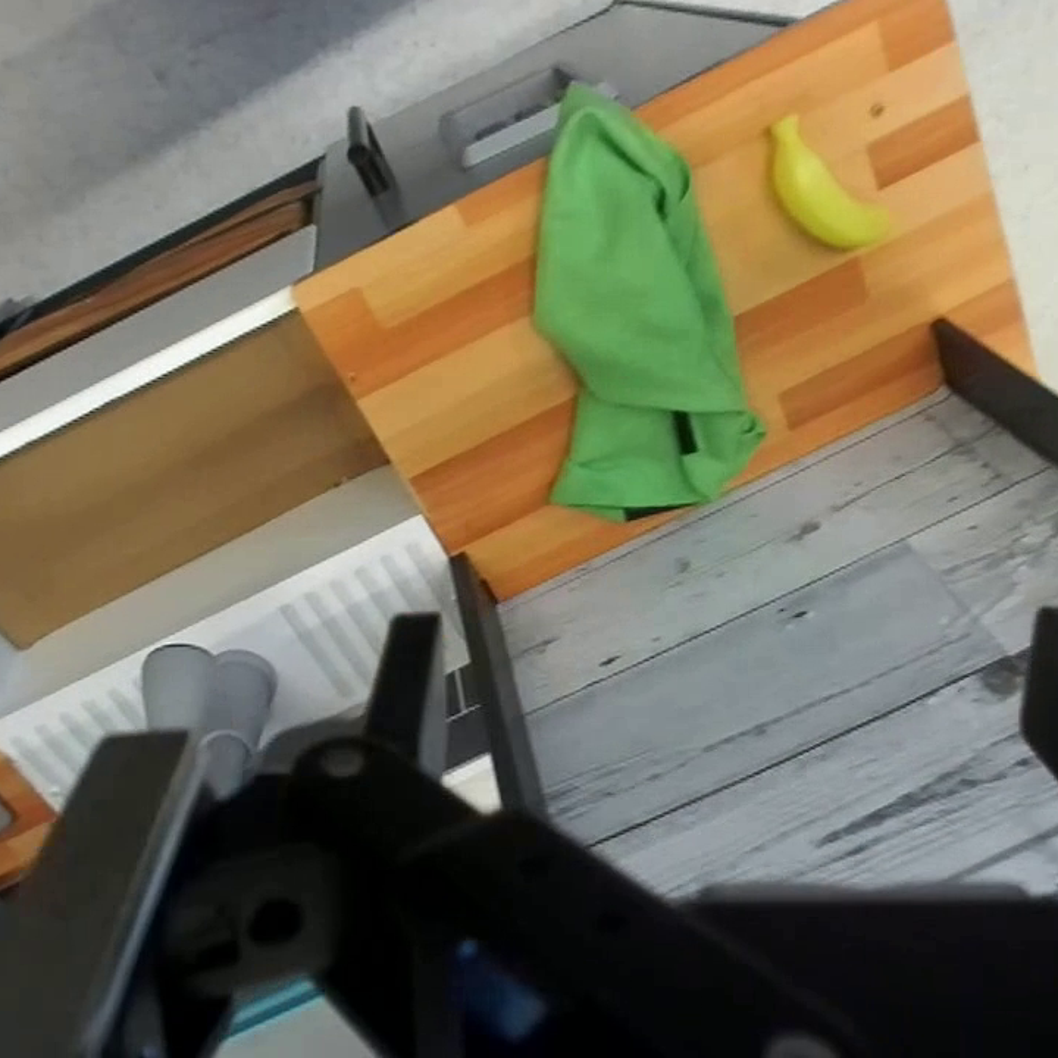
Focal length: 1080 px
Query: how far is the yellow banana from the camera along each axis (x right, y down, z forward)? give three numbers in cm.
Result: (15.3, -17.2, 59.4)
